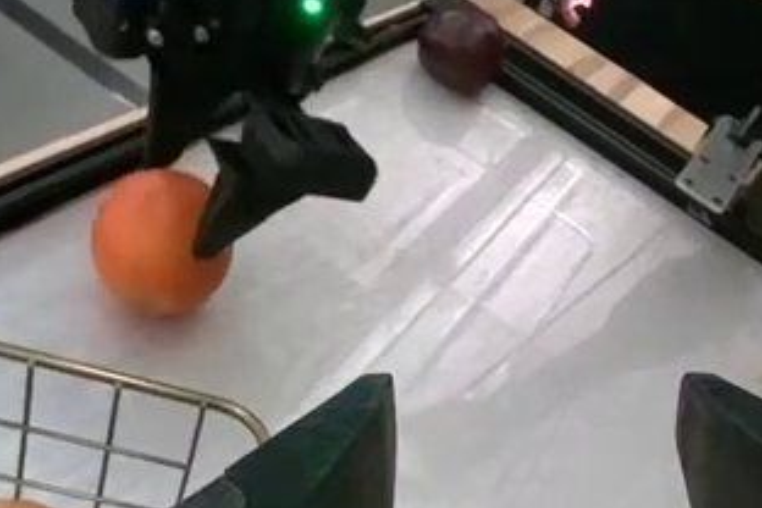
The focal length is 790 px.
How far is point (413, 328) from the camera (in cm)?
49.5
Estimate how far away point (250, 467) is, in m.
0.08
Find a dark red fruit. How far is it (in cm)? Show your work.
Position in the image: (460, 37)
Edges: (432, 17), (492, 77)
Size in the image = √((492 - 432)² + (77 - 17)²) = 85 px
Actual size ≈ 7.5 cm
Depth = focal length · actual size / size in the image = 790 · 7.5 / 85 = 69.7 cm
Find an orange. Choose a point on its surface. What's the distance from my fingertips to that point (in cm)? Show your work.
Where the fingertips would meet: at (538, 414), depth ≈ 11.0 cm
Orange: at (155, 277), depth ≈ 38.7 cm
Forward = object depth - fingertip depth = 38.7 - 11.0 = 27.7 cm
Right of the fingertips ≈ -16.2 cm
Down from the fingertips ≈ -1.9 cm
Distance = √(forward² + right² + down²) = √(27.7² + (-16.2)² + (-1.9)²) = 32.1 cm
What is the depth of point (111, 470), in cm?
36.5
